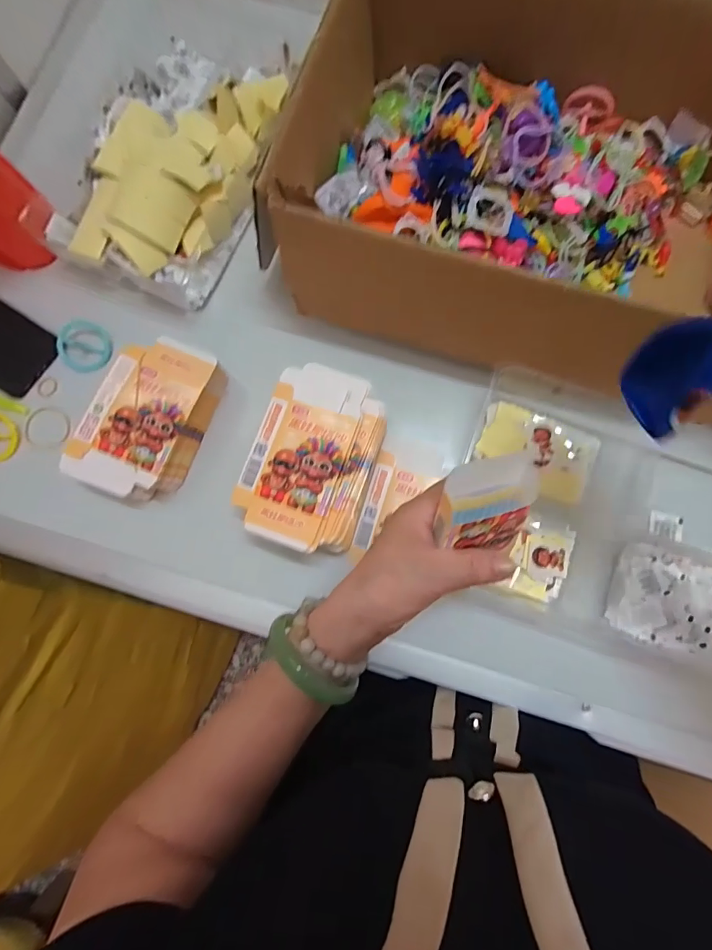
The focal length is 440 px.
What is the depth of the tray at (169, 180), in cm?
45.6
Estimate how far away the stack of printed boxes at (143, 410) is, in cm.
41.7
